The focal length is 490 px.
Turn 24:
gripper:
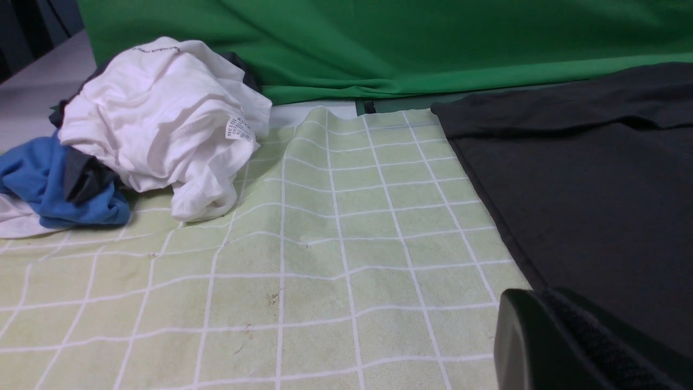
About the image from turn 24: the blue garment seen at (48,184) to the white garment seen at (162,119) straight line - 4 inches
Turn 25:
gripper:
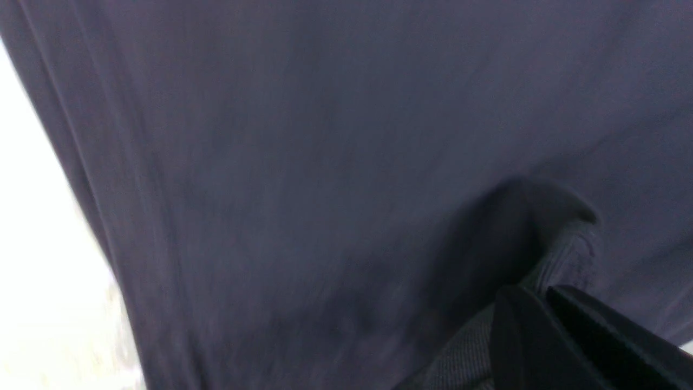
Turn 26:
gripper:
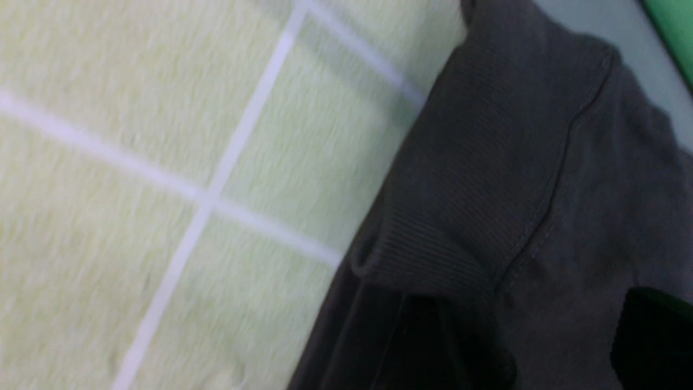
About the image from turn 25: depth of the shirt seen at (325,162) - 8 inches
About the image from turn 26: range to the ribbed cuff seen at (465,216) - 5 inches
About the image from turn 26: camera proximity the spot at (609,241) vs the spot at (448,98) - The spot at (448,98)
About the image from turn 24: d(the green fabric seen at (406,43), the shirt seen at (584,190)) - 12 inches
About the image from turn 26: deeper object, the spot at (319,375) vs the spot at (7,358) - The spot at (319,375)
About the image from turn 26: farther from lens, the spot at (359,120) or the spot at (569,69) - The spot at (569,69)
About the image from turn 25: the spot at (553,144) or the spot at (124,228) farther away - The spot at (553,144)
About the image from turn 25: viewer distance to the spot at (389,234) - 9 inches
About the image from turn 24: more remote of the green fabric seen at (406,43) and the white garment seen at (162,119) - The green fabric
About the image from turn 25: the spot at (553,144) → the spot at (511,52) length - 2 inches
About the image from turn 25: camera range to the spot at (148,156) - 7 inches
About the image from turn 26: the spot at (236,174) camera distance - 3 inches
